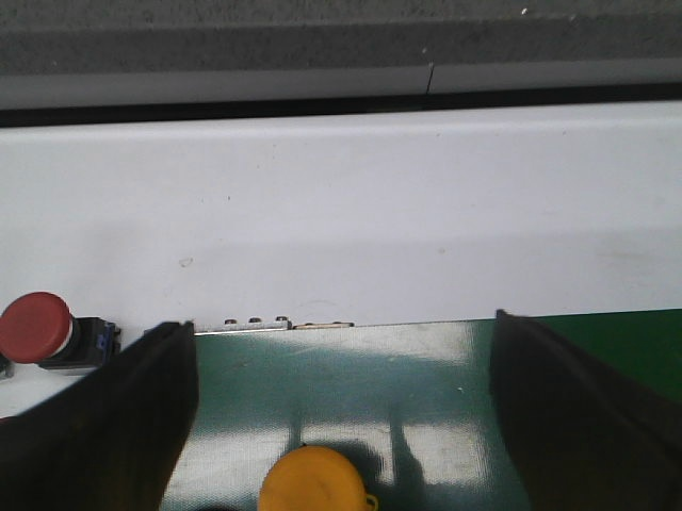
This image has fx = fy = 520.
Q1. Estimate how far from the lens the yellow round button cap located at (317,482) is.
Options: 4 inches | 8 inches
A1. 8 inches

Q2. Range to point (311,223)?
Options: 9 inches | 15 inches
A2. 15 inches

Q3. how about point (273,43), is it farther than 30 inches from the camera
Options: Yes | No
A3. No

